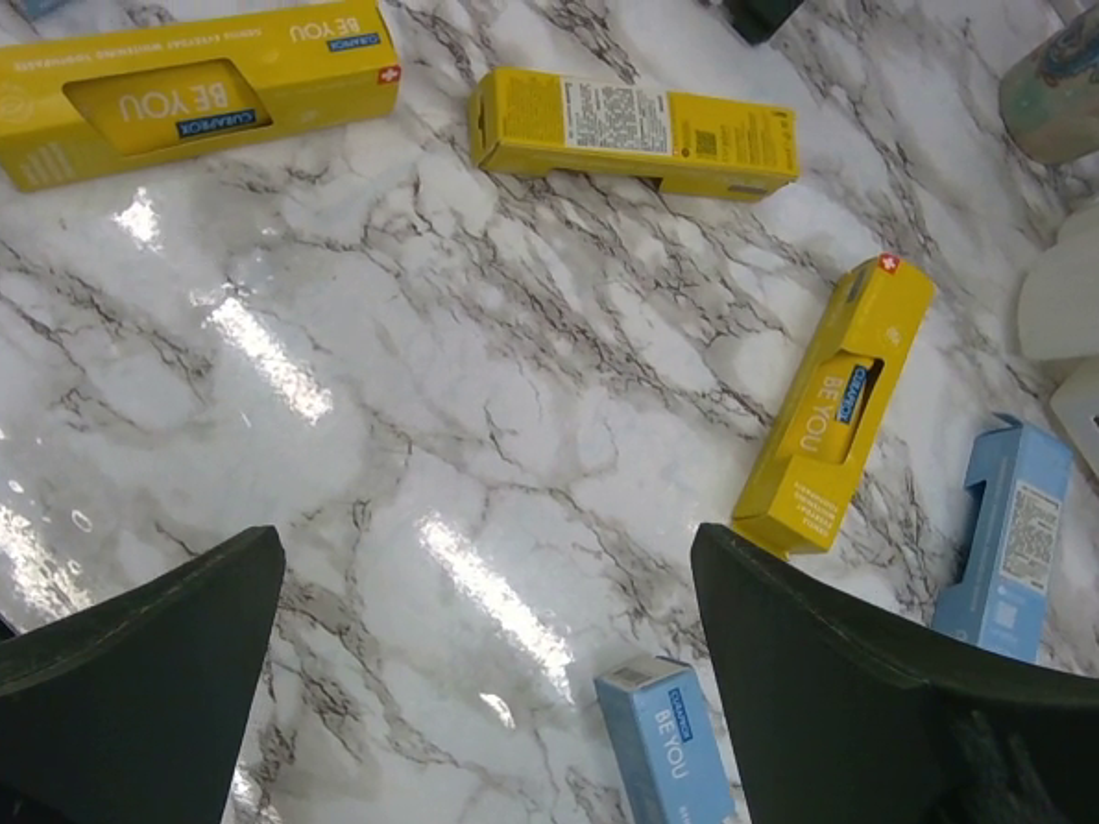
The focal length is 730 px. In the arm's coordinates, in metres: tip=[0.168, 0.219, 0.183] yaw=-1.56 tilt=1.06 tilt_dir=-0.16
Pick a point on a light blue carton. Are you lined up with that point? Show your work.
Light blue carton: pixel (1018, 470)
Spot straight below the gripper: (377, 558)
Offset right in the picture ≈ 0.337 m
Offset up in the picture ≈ 0.045 m
Picture right, in the arm's axes = (cos(yaw), sin(yaw)) = (cos(-1.56), sin(-1.56)) = (0.011, -1.000)
Picture up, in the arm's axes = (-sin(yaw), cos(yaw)) = (1.000, 0.011)
Move = offset right × picture right + offset up × picture up = 0.337 × (0.011, -1.000) + 0.045 × (1.000, 0.011) = (0.049, -0.337) m
Goal = tip + move = (0.168, 0.219) + (0.049, -0.337) = (0.217, -0.118) m
Distance to move = √(0.049² + (-0.337)²) = 0.341 m
Lined up (within 0.02 m)? 0.341 ≥ 0.02, so no
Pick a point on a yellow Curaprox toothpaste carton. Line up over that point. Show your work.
Yellow Curaprox toothpaste carton: pixel (793, 503)
Spot straight below the gripper: (377, 558)
Offset right in the picture ≈ 0.187 m
Offset up in the picture ≈ 0.025 m
Picture right, in the arm's axes = (cos(yaw), sin(yaw)) = (cos(-1.56), sin(-1.56)) = (0.011, -1.000)
Picture up, in the arm's axes = (-sin(yaw), cos(yaw)) = (1.000, 0.011)
Move = offset right × picture right + offset up × picture up = 0.187 × (0.011, -1.000) + 0.025 × (1.000, 0.011) = (0.027, -0.187) m
Goal = tip + move = (0.168, 0.219) + (0.027, -0.187) = (0.195, 0.032) m
Distance to move = √(0.027² + (-0.187)²) = 0.189 m
Already lined up (within 0.02 m)? 0.189 ≥ 0.02, so no
